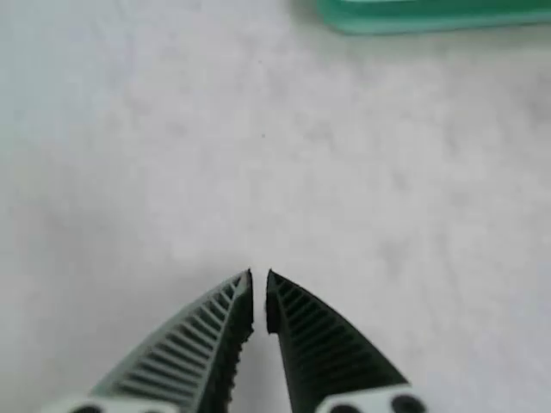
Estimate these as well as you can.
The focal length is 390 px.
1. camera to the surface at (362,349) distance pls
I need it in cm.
9.1 centimeters
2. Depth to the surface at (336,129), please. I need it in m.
0.136 meters
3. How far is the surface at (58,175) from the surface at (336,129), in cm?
10.6 centimeters
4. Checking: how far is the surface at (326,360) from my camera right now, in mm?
89 millimeters
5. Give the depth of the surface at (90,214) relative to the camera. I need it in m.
0.148 meters
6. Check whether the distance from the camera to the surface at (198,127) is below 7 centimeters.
no
